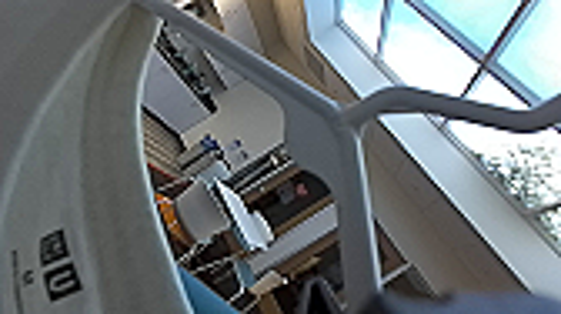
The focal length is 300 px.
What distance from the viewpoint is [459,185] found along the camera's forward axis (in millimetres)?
3629

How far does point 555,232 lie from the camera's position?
3.153 metres

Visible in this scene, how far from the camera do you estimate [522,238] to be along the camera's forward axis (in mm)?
3323

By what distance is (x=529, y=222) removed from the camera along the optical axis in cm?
335.4

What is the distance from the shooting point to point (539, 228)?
3281 mm

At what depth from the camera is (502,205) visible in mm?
3503

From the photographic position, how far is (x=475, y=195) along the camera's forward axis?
3.619 metres

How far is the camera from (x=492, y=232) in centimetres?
342.9

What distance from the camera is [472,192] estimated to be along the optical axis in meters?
3.630
